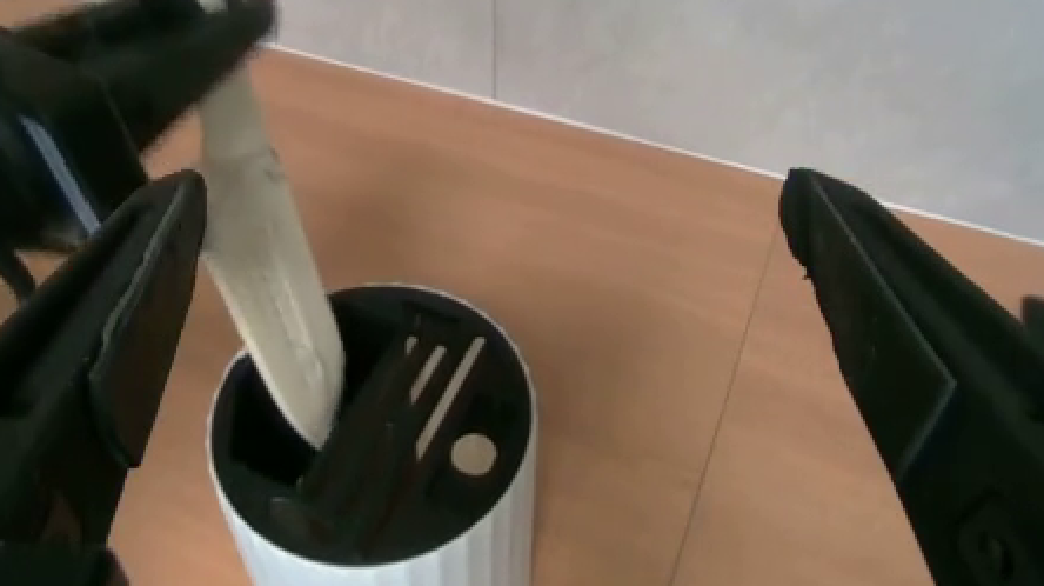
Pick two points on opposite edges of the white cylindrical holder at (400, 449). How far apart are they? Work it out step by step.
Actual span ≈ 14.3 cm
Opposite edges: (210, 447), (534, 451)
Span in pixels = √((534 - 210)² + (451 - 447)²) = 324 px
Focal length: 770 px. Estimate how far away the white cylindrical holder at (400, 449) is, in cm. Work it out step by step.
Depth = focal length · actual span / span in pixels = 770 · 14.3 / 324 = 34.0 cm
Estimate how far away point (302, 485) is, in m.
0.320
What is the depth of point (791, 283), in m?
0.668
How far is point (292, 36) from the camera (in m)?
0.945
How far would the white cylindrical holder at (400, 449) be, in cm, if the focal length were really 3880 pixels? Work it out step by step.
Depth = focal length · actual span / span in pixels = 3880 · 14.3 / 324 = 171.2 cm
